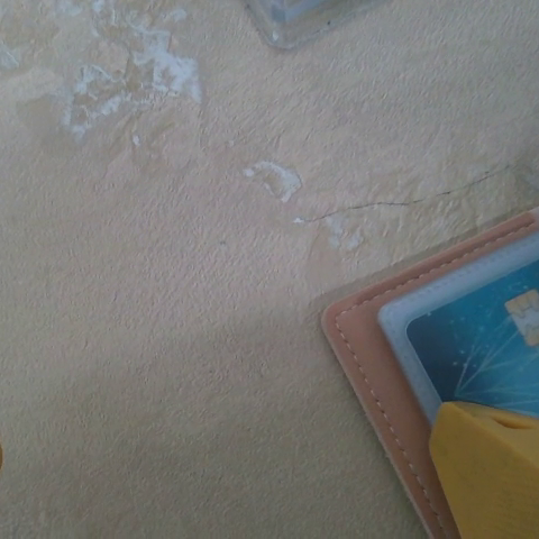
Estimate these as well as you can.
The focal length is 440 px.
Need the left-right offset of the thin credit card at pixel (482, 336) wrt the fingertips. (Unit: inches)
2.4 inches to the right to line up with the thin credit card at pixel (482, 336).
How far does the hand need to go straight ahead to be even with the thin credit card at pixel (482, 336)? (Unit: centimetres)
Roughly 1.3 centimetres ahead of the tips.
